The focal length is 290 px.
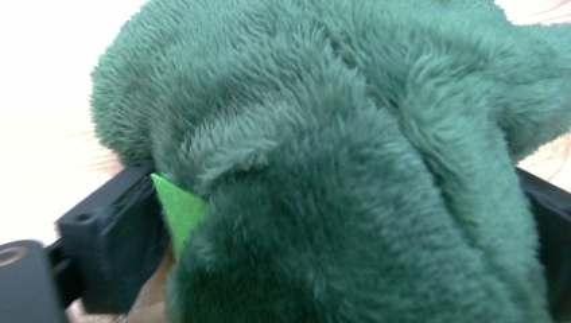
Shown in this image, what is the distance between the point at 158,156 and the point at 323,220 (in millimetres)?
43

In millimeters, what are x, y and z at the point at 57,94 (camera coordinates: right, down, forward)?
(-86, -25, 109)

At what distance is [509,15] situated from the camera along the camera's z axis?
0.625 ft

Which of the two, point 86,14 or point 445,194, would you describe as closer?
point 445,194

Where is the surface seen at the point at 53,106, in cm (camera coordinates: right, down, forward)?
(-8.5, -2.0, 10.6)

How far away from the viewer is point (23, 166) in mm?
95

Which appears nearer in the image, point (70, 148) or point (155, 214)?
point (155, 214)

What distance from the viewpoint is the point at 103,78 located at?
75 millimetres

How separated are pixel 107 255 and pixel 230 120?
0.123ft

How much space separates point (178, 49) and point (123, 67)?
0.02 meters

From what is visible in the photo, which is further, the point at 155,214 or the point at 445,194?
the point at 155,214

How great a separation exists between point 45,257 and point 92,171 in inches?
1.96

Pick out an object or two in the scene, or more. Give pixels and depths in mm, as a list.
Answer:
- plush toy [337, 155]: 49 mm

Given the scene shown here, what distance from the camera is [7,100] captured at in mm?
104

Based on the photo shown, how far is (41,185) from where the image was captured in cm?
9.3

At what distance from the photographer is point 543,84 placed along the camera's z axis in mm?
56

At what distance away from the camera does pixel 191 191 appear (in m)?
0.06

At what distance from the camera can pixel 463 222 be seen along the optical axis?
48mm
